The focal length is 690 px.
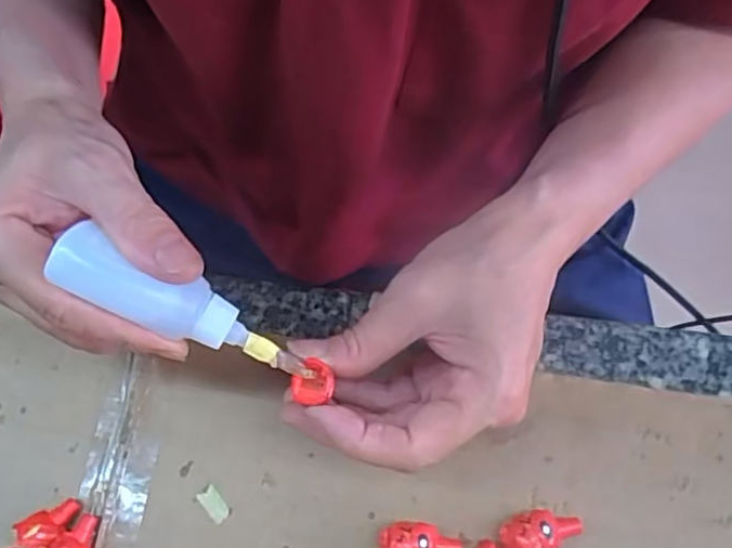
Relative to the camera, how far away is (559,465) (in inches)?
11.55

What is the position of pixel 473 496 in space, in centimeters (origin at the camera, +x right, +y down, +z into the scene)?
(4.5, 9.4, 28.9)

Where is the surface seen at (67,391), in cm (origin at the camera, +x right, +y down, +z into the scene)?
(-13.4, 5.3, 30.2)

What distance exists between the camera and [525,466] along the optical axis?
293 mm

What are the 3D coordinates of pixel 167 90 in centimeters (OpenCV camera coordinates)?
(-11.8, -10.9, 40.4)

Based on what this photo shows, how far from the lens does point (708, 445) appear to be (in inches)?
11.78

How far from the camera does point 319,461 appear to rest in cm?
29.3

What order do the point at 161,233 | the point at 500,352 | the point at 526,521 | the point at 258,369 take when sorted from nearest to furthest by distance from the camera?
the point at 161,233, the point at 500,352, the point at 526,521, the point at 258,369

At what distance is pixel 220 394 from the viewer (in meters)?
0.30

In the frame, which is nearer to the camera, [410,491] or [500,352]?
[500,352]

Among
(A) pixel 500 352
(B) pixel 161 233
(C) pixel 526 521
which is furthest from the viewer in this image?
(C) pixel 526 521

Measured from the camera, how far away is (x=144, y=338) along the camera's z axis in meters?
0.23

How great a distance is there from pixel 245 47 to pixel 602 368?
0.22m

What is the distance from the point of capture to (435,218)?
1.459 feet

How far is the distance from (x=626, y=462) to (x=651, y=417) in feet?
0.08

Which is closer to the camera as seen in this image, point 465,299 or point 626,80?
point 465,299

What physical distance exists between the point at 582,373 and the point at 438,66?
0.499 ft

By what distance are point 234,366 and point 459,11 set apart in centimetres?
17.8

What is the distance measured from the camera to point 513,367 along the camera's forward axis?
24.6 cm

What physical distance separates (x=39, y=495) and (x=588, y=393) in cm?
24.2

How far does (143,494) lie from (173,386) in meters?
0.05

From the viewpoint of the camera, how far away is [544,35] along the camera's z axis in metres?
0.29
